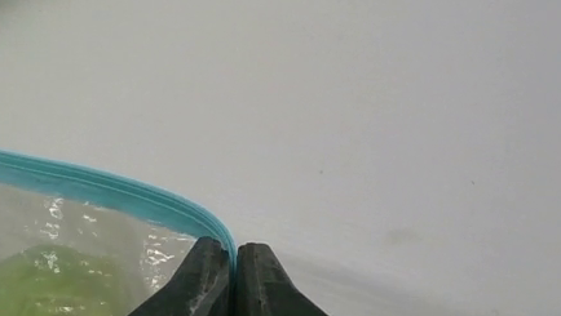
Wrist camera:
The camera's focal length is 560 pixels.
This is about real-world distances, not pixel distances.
<question>How far does the spot at pixel x=314, y=27 sit from the spot at pixel x=215, y=72? Roughly is fine.</question>
<answer>9cm</answer>
<question>Of the spot at pixel x=250, y=201 and the spot at pixel x=314, y=27, which is a longer way from the camera?</question>
<answer>The spot at pixel x=314, y=27</answer>
<question>How far is the spot at pixel x=210, y=188 beyond the spot at pixel x=472, y=257 as seen from the camera? Roughly is fine.</question>
<answer>5cm</answer>
<question>Would you say the spot at pixel x=353, y=13 sits under 30cm away from the camera?</question>
<answer>Nope</answer>
<question>Now determine: the spot at pixel x=215, y=72 or the spot at pixel x=526, y=143, which is farther from the camera?</question>
<answer>The spot at pixel x=215, y=72</answer>
